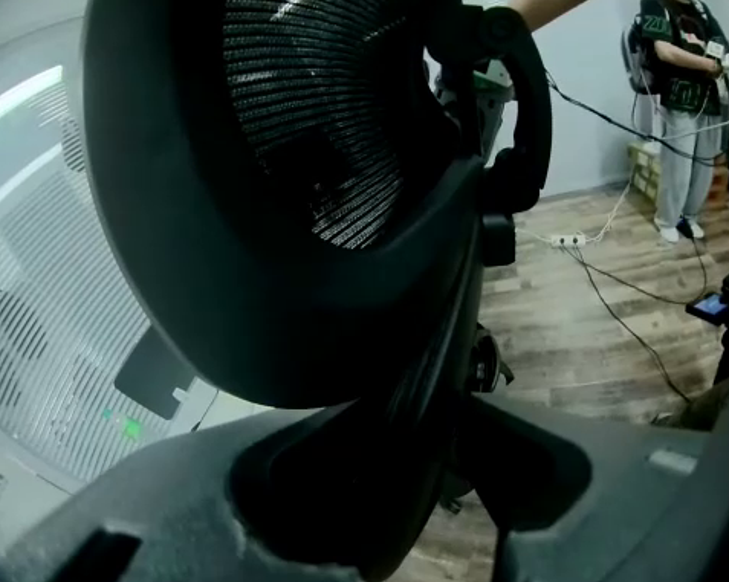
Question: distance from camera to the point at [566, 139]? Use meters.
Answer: 1.120 meters.

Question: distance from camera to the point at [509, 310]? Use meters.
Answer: 1.079 meters.

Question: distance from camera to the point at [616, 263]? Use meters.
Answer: 0.802 meters.

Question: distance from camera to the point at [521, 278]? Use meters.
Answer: 1.151 meters.

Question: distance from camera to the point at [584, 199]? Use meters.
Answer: 1.197 meters.

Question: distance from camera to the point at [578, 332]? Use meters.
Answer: 0.773 meters.

